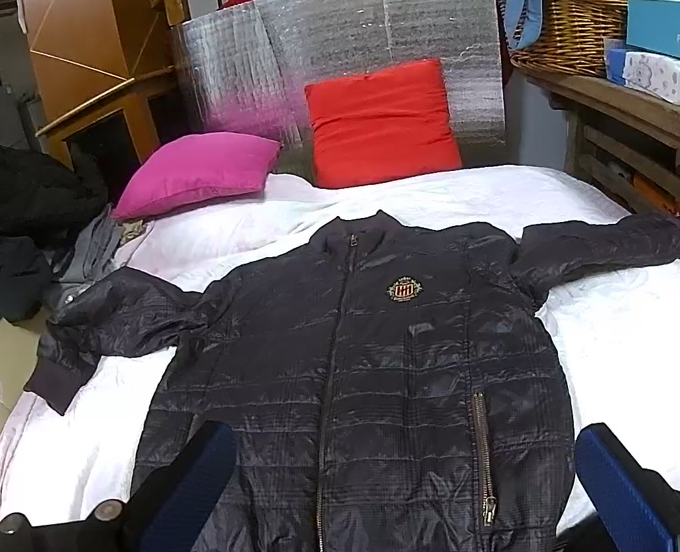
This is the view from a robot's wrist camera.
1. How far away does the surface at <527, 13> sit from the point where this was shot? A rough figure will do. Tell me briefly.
From the viewpoint of this photo, the surface at <527, 13> is 0.66m away.
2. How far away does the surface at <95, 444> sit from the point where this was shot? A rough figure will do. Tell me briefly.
From the viewpoint of this photo, the surface at <95, 444> is 0.48m away.
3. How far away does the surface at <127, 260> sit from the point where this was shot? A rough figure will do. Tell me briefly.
From the viewpoint of this photo, the surface at <127, 260> is 0.90m away.
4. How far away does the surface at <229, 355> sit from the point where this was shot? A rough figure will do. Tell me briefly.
From the viewpoint of this photo, the surface at <229, 355> is 0.54m away.
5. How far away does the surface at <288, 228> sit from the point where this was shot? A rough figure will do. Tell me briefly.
From the viewpoint of this photo, the surface at <288, 228> is 0.88m away.
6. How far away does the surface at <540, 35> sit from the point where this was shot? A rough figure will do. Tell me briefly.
From the viewpoint of this photo, the surface at <540, 35> is 0.70m away.
